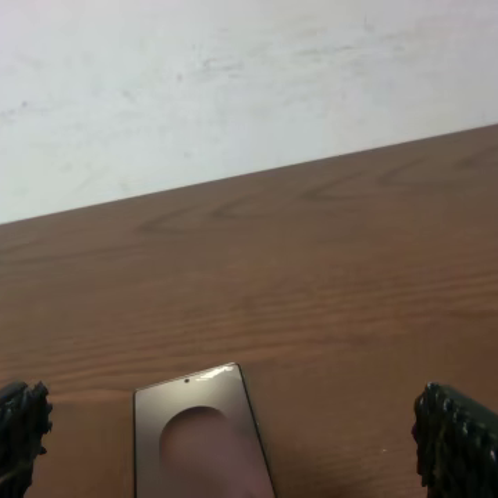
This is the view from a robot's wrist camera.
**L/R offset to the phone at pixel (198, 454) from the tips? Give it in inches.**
Should be 0.8 in to the left.

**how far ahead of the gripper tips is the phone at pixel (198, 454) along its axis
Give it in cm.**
I'd say 11.7 cm.

